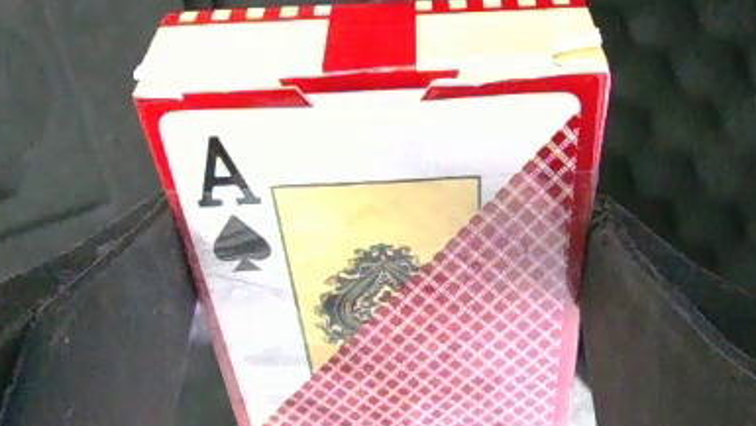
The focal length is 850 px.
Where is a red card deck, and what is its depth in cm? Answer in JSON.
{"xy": [372, 134], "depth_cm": 11.8}
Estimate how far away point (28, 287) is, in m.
0.10
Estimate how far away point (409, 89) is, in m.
0.11
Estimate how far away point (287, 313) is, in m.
0.14
